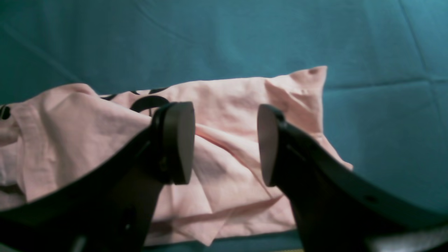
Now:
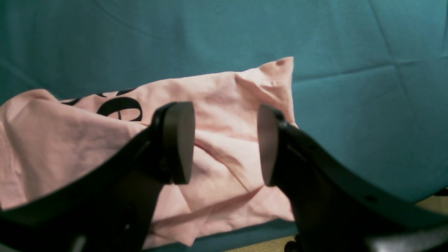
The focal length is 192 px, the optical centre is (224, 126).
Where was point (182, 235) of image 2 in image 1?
[201, 234]
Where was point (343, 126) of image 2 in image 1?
[372, 140]
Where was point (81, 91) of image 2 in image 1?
[117, 87]
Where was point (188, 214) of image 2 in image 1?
[209, 214]
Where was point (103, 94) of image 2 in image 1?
[137, 92]
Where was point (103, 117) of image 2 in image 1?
[137, 113]
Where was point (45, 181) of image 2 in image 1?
[80, 169]
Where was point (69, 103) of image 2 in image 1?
[106, 98]
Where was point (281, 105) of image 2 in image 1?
[310, 114]
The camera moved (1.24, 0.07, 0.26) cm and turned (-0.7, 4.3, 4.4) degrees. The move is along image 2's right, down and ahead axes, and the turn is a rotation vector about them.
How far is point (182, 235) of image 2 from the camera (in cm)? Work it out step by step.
Same point in image 1: (201, 234)
Lens distortion: small
With the camera's turn undone = (201, 234) rotated by (0.7, -4.3, -4.4) degrees = (195, 234)
Shift in x = 195 − 182 = 13 px
Pixels from centre = 195 − 224 = -29 px
Depth = (focal length × move right − pixels from centre × move ahead) ÷ shift = (192 × 1.24 − (-29) × 0.26) ÷ 13 = (238.08 − (-7.54)) ÷ 13 = 245.62 ÷ 13 = 18.9 cm
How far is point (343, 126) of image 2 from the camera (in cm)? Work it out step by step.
Same point in image 1: (372, 140)
Lens distortion: small
With the camera's turn undone = (372, 140) rotated by (0.7, -4.3, -4.4) degrees = (351, 127)
Shift in x = 351 − 343 = 8 px, too small to triangulate
Depth by eye ≈ 23.7 cm
